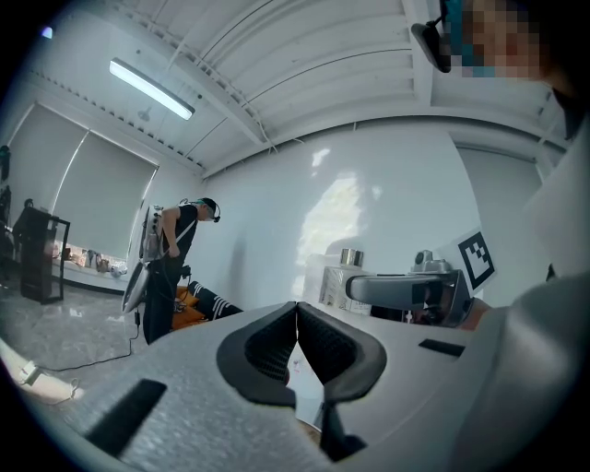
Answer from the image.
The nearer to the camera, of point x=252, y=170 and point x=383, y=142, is point x=383, y=142.
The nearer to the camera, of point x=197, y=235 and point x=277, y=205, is point x=277, y=205.
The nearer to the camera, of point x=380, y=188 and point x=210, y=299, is point x=380, y=188.
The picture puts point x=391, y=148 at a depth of one hundred one centimetres.
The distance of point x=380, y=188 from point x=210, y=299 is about two hundred twenty-four centimetres.
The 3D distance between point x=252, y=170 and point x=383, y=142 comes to one hundred seventy-five centimetres.
